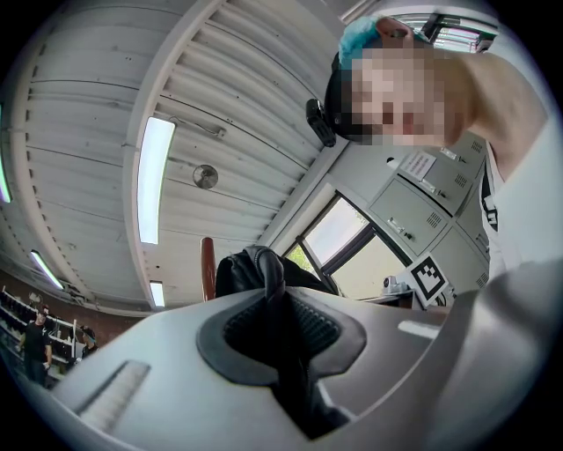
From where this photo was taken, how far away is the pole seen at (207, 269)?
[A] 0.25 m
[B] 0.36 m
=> [A] 0.25 m
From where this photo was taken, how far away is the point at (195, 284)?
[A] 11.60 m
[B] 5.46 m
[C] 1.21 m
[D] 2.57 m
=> [D] 2.57 m
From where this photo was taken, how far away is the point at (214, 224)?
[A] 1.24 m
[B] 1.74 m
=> [B] 1.74 m
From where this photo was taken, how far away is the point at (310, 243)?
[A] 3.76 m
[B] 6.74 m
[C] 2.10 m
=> [C] 2.10 m
